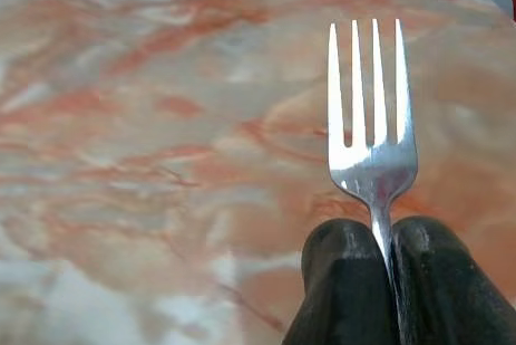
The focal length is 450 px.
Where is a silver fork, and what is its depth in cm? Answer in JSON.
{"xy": [376, 170], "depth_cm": 11.7}
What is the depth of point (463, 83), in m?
0.298
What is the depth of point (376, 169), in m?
0.117
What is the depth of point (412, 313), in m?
0.070
